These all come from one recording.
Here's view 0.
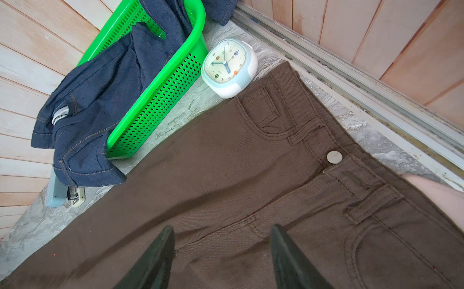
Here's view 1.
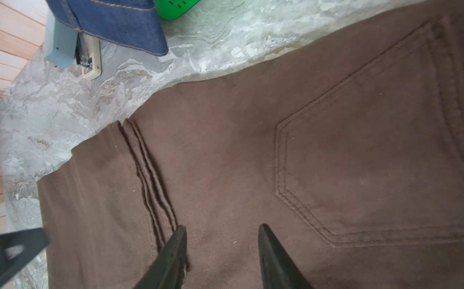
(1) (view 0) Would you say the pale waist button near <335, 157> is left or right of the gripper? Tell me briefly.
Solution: The answer is right.
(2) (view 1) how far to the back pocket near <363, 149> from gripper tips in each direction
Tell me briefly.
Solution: Move 11.2 centimetres to the right, 2.6 centimetres up and 4.6 centimetres forward.
